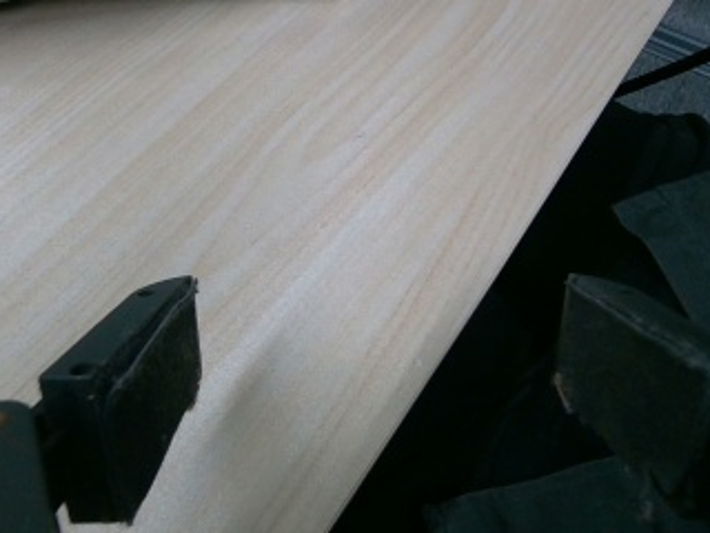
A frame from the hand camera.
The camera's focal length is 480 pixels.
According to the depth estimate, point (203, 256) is 0.135 meters from the camera.
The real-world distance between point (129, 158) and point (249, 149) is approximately 0.038 meters.
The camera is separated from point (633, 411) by 0.077 meters.
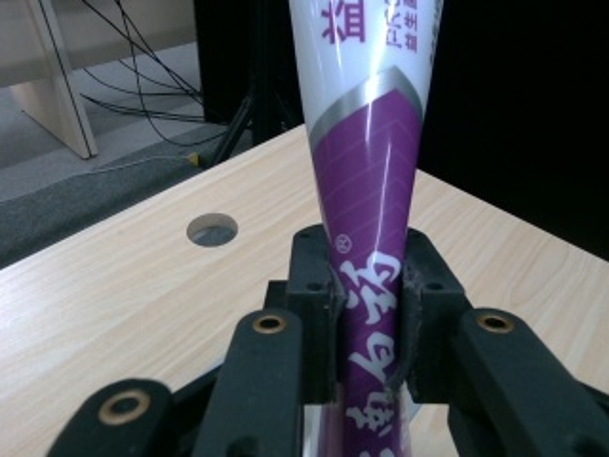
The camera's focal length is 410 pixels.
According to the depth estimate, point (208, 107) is 1.772 meters from the camera.
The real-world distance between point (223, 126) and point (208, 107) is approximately 0.099 meters.
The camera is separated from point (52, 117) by 1.607 meters.
